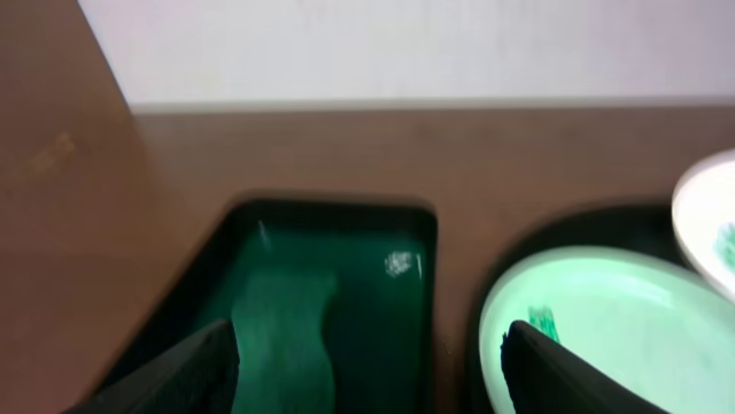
### Estimate, in the real 3D scene, the distance from the surface at (535, 132) to the surface at (383, 133). [metres] Just the number.
0.204

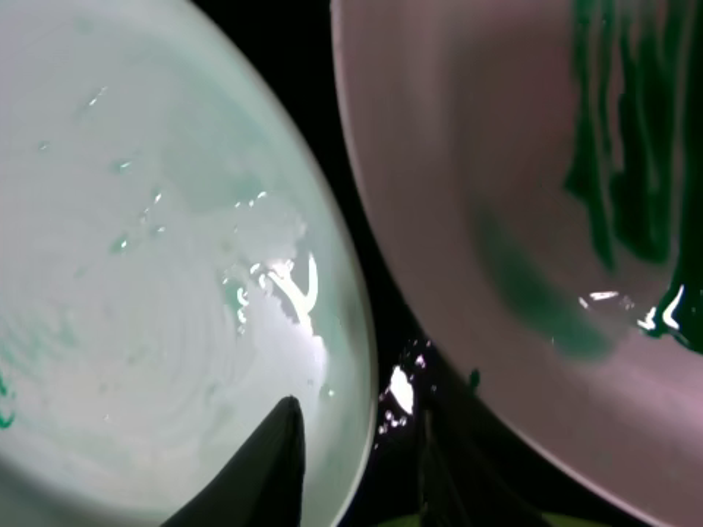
### Estimate, in the real 3D scene, the distance from the surface at (170, 76) to the surface at (418, 126). [metres] Just the number.
0.057

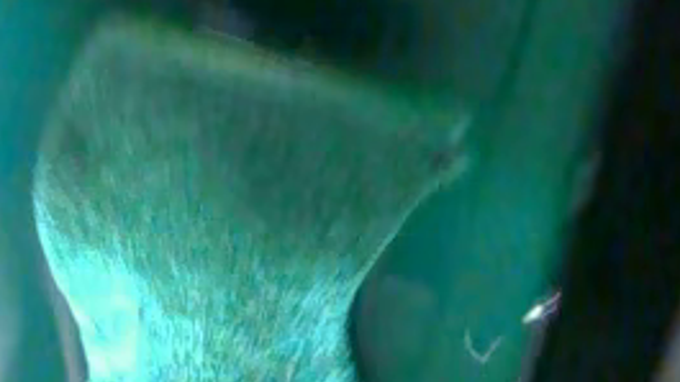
### Estimate, in the real 3D scene, the distance from the surface at (152, 234) to the surface at (96, 237). [metres] Just the number.
0.010

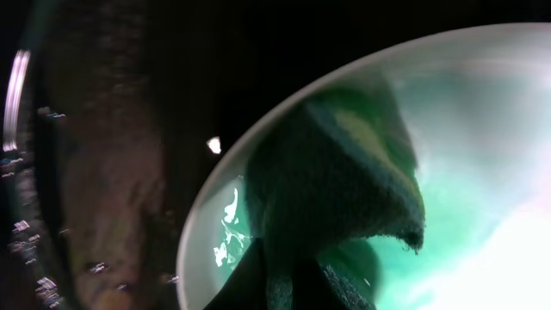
### Estimate, in the real 3D scene, the distance from the surface at (21, 152) to the surface at (236, 41). [metres] Just the number.
0.094

